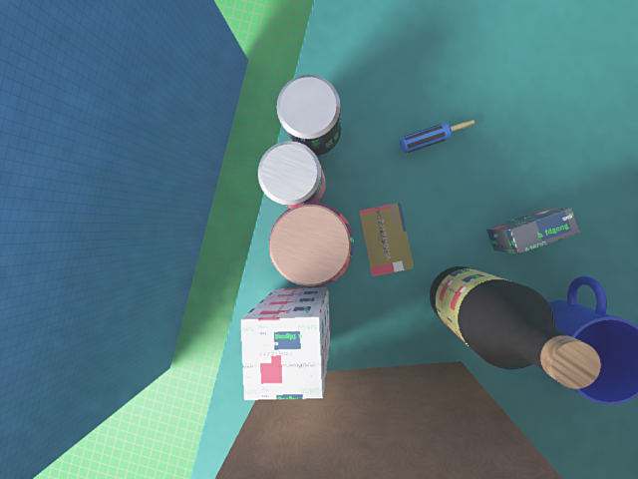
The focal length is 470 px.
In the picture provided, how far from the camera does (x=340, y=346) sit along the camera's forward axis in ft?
1.99

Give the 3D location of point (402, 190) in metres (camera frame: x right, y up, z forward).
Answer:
(0.107, 0.063, 0.596)

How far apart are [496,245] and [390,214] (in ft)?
0.45

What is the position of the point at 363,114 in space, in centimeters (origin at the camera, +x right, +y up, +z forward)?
(5.7, 16.0, 59.6)

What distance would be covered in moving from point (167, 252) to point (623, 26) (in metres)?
1.08

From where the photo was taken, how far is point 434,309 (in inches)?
22.97

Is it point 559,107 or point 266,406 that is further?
point 559,107

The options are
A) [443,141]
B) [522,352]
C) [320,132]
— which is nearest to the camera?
[522,352]

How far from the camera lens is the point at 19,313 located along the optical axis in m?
0.71

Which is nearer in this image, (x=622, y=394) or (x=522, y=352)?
(x=522, y=352)

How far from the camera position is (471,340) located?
41.0cm

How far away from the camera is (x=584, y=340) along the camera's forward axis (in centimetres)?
58.4

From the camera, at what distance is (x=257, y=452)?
397 millimetres

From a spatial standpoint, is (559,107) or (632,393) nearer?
(632,393)

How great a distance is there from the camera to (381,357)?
0.60 m

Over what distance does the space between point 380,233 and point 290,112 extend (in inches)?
7.95

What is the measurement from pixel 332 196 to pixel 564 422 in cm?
41.3

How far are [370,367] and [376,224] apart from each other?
18.6 cm

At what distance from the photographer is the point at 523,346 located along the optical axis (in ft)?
1.12

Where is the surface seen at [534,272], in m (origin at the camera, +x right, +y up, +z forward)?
(0.273, -0.042, 0.589)

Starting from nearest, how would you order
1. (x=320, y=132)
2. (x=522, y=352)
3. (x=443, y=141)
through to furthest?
(x=522, y=352)
(x=320, y=132)
(x=443, y=141)

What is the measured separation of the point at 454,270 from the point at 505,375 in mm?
159

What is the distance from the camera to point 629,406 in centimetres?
58.6
